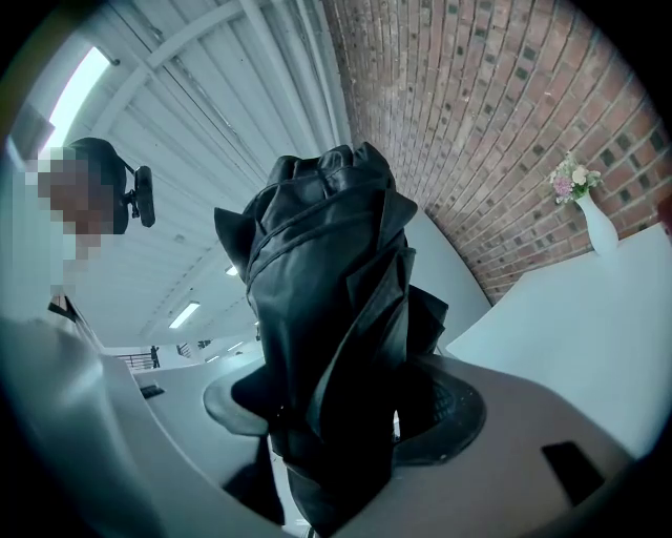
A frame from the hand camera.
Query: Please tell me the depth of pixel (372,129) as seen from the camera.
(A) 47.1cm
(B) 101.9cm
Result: B
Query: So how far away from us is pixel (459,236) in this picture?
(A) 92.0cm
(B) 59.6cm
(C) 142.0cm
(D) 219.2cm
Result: A
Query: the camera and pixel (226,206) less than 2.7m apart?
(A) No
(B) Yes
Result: B
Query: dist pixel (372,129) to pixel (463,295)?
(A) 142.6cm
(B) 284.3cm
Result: A
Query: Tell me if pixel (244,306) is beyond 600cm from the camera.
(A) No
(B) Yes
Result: A
